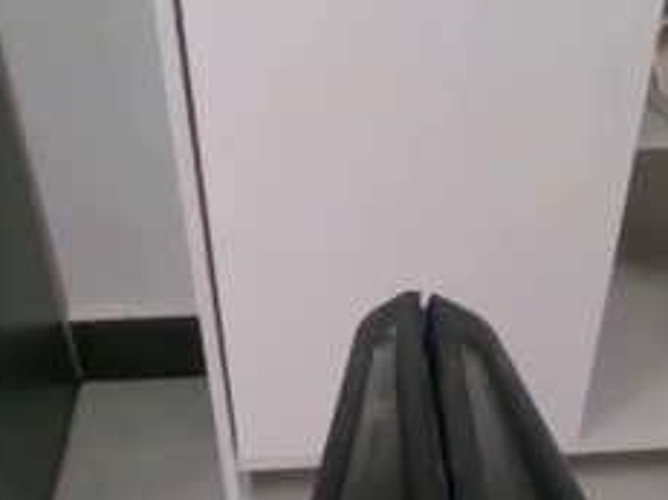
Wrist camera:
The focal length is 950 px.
Q1. ok so the point at (585, 432) and the point at (241, 117), which one is further away from the camera in this shot
A1. The point at (585, 432)

Q2. ok so the point at (209, 322) and the point at (117, 174), which one is further away from the camera in this shot
A2. The point at (117, 174)

Q3. ok so the point at (227, 151) and the point at (117, 397), which one is further away from the camera in this shot
A3. The point at (117, 397)

Q4. Tell me how far into the scene the point at (481, 96) sits, measured from the camera.
A4. About 18.8 inches

Q5. What is the true 3D distance from the point at (117, 174) to the point at (227, 151)?
A5. About 12.0 inches

Q6. Tell me the distance between the point at (241, 117) and the point at (585, 432).
A6. About 12.6 inches

Q7. How far apart, point to point, are the point at (117, 397) and the point at (209, 322)?
A7. About 13.1 inches

